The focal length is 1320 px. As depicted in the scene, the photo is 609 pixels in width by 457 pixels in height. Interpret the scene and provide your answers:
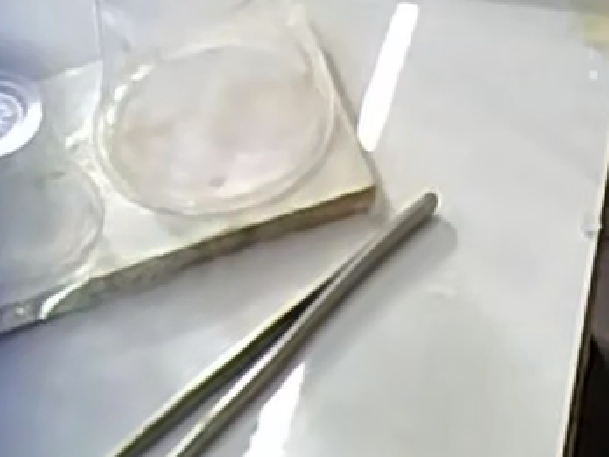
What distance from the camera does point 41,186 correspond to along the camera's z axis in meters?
0.316

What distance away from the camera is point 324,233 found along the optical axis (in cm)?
31.1

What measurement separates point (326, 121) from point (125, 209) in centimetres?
5.3

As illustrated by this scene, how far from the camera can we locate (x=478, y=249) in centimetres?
30.9

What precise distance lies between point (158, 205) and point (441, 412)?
0.274 ft

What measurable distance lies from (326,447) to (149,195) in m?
0.076

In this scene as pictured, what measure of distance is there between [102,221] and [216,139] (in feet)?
0.117

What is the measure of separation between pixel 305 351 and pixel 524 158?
77 mm

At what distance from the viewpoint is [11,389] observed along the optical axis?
0.950 feet

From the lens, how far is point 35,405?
0.288 m

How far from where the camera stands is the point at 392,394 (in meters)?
0.286

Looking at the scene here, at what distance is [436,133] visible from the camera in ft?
1.094

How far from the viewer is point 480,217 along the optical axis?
31.4 centimetres

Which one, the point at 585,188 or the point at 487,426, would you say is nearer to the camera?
the point at 487,426

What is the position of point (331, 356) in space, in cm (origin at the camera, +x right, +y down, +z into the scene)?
(0.6, 2.8, 29.1)

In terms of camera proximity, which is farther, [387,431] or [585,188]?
[585,188]

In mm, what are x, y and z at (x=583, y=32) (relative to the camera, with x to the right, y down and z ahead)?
(74, -52, 351)

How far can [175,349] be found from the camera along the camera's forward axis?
297 millimetres

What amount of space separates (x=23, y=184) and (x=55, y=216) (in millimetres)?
13

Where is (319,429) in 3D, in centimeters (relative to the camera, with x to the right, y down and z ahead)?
(0.3, 4.3, 28.2)
